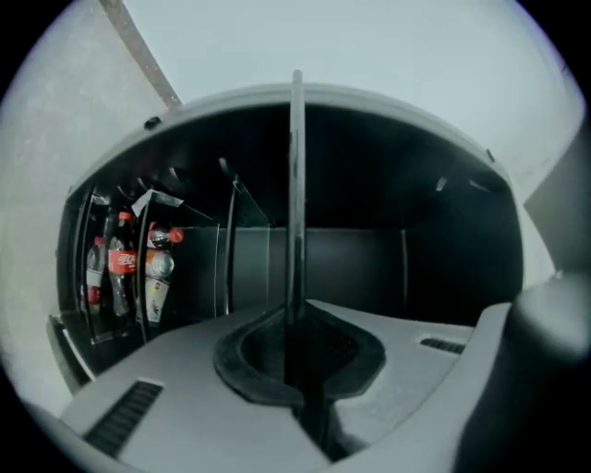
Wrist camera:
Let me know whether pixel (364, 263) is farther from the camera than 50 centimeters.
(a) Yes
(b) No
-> (b)
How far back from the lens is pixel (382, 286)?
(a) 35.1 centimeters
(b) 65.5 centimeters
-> (a)
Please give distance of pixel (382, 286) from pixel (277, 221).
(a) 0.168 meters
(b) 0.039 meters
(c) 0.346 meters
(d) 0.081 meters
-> (c)
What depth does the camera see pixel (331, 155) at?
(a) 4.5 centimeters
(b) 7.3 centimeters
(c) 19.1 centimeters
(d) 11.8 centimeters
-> (d)
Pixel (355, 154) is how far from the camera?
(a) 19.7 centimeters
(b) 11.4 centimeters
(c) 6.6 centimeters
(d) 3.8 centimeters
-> (b)
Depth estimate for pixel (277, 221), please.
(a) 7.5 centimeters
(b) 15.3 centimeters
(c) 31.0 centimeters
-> (c)
